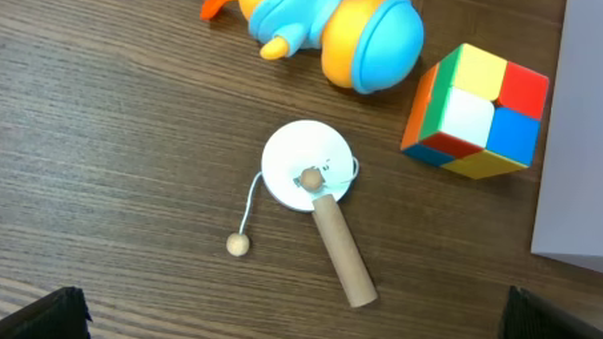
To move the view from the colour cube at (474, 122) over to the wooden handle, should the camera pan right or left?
left
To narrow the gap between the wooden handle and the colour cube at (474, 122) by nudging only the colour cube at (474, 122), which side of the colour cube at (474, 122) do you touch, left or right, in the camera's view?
right
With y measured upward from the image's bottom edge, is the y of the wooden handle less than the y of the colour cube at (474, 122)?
yes
